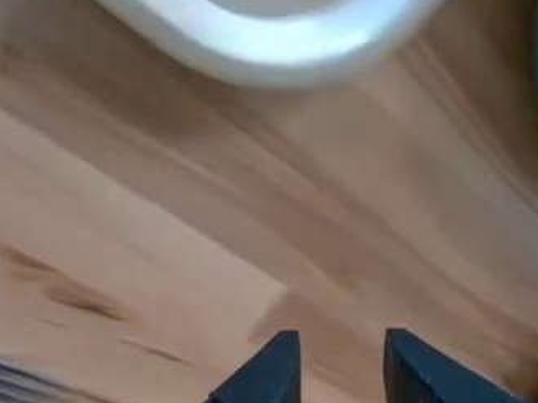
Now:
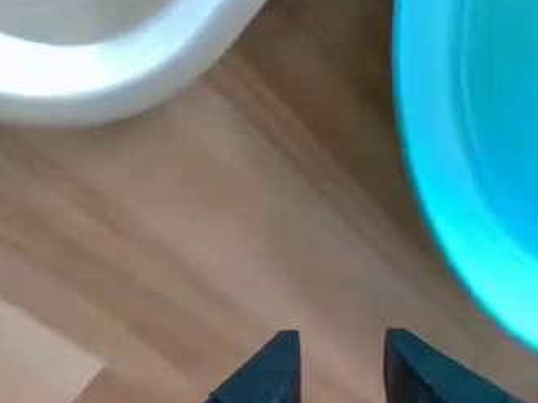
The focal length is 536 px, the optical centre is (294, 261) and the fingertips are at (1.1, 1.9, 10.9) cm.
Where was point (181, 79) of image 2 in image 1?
[378, 56]
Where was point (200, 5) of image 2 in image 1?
out of view
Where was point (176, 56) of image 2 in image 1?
[374, 37]
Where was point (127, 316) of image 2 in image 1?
[306, 247]
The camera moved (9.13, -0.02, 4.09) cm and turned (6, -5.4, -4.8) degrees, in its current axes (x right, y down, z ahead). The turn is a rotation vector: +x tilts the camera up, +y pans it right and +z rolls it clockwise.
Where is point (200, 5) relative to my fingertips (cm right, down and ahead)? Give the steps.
Match in image 1: out of view, so can't triangulate
Depth: about 14.9 cm
Right of the camera = (x - centre x) * depth / focal length = (200 - 294) * 14.9 / 536 = -2.6 cm
Down from the camera = (y - centre y) * depth / focal length = (5 - 261) * 14.9 / 536 = -7.1 cm
Offset = (right, down, depth) - fingertips = (-2.6, -7.1, 14.9) - (1.1, 1.9, 10.9) = (-3.7, -9.0, 4.0) cm
Is that point where the fingertips would close? no
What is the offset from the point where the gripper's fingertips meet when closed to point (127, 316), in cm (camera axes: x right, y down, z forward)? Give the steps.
Match in image 1: (306, 247)
Lens distortion: small
Corrected for the turn = (306, 247) rotated by (-6, 5.4, 4.8) degrees = (356, 306)
Shift in x = 356 - 127 = 229 px
Pixels from centre = 356 - 294 = 62 px
Depth = (focal length * move right - pixels from centre * move ahead) / shift = (536 * 9.13 - 62 * 4.09) / 229 = (4893.68 - 253.58) / 229 = 4640.1 / 229 = 20.3 cm
Right of the camera = (x - centre x) * depth / focal length = (127 - 294) * 20.3 / 536 = -6.3 cm
Down from the camera = (y - centre y) * depth / focal length = (316 - 261) * 20.3 / 536 = 2.1 cm
Offset = (right, down, depth) - fingertips = (-6.3, 2.1, 20.3) - (1.1, 1.9, 10.9) = (-7.4, 0.2, 9.4) cm
Is that point where the fingertips would close? no
